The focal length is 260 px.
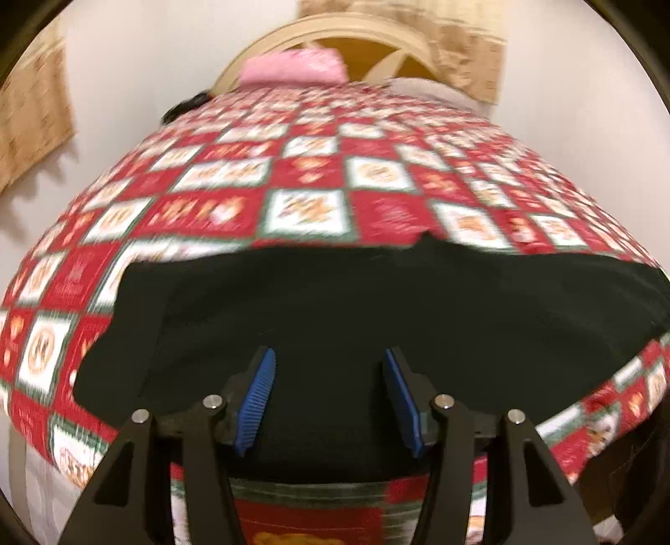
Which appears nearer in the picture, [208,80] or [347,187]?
[347,187]

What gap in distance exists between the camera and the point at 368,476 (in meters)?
0.091

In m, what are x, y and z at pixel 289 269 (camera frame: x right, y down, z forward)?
(-0.024, -0.011, 0.162)

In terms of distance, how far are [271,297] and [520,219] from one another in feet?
1.111

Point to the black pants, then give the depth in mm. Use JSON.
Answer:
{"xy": [356, 302], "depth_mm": 147}

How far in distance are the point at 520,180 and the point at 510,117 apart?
1.779 meters

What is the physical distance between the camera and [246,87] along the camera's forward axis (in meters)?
0.997

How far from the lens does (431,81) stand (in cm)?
112.4

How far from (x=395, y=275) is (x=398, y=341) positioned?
50mm

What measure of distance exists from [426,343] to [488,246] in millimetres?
173

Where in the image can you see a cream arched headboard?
(335, 37)

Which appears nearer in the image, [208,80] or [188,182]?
[188,182]

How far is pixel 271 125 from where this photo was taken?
452 mm

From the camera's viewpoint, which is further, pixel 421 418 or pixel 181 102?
pixel 181 102

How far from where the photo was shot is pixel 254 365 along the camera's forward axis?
9.4 cm

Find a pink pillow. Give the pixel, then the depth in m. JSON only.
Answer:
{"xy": [292, 67], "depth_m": 0.953}

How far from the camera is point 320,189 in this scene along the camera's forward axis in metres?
0.276

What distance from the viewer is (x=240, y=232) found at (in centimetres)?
22.2

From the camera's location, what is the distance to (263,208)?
248 millimetres

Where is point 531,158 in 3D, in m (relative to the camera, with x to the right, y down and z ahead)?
(0.732, -0.460, 0.616)
